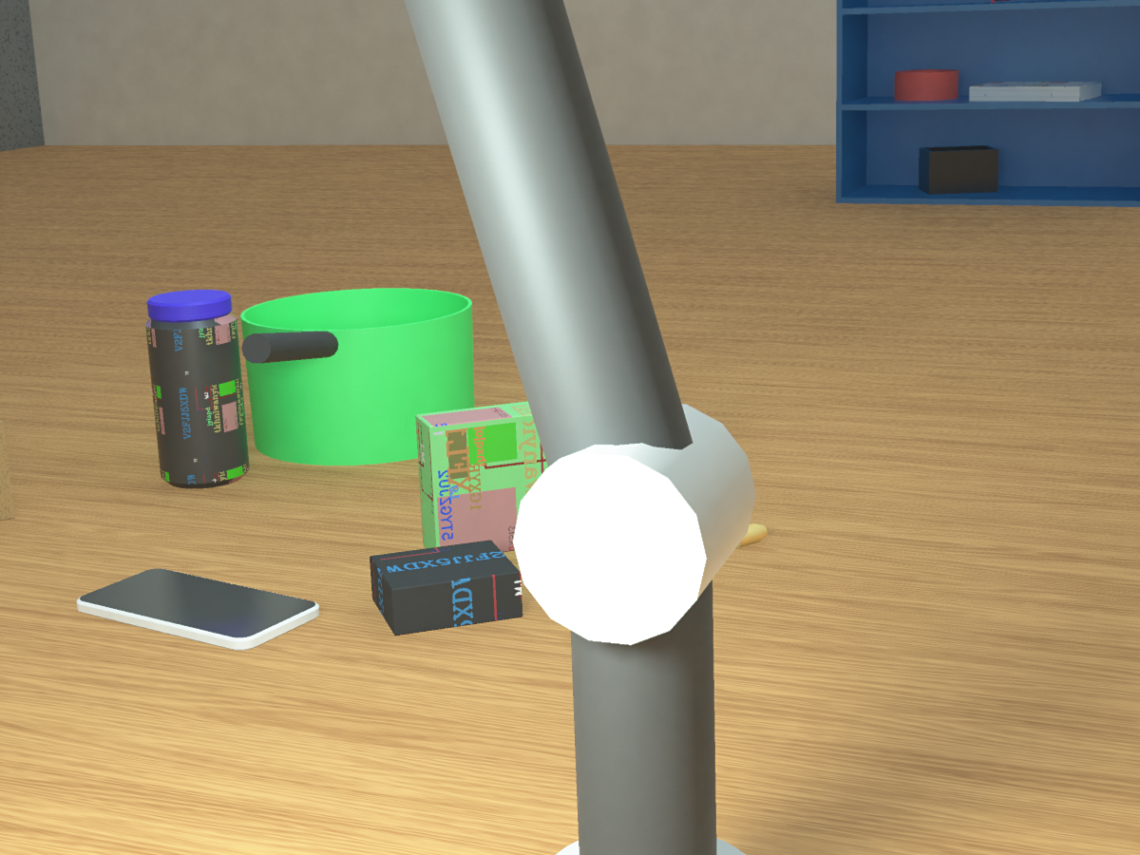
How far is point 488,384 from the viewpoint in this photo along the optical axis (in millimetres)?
1673

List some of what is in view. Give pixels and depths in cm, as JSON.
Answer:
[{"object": "jar", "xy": [197, 389], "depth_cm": 132.0}, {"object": "box", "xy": [446, 587], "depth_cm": 102.1}]

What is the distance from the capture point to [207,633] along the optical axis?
101.4cm

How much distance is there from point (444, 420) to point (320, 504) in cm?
19.5

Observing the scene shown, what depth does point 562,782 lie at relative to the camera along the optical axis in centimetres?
82.2

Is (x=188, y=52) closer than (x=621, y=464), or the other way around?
(x=621, y=464)

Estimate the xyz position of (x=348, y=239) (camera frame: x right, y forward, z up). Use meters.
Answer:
(-0.360, 2.727, 0.304)

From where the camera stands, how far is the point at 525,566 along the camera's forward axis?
23.69 inches

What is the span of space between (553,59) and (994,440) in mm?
909

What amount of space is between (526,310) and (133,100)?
444.2 centimetres

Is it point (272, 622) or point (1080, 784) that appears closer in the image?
point (1080, 784)

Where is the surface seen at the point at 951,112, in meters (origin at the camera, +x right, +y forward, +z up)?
(0.690, 3.040, 0.570)

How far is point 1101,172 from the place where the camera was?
9.735 feet

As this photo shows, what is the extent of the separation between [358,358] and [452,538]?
27.6 cm

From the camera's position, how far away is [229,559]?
1172mm

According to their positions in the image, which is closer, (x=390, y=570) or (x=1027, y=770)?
(x=1027, y=770)

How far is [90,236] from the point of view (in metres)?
2.889

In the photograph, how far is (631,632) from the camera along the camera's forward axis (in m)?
0.594
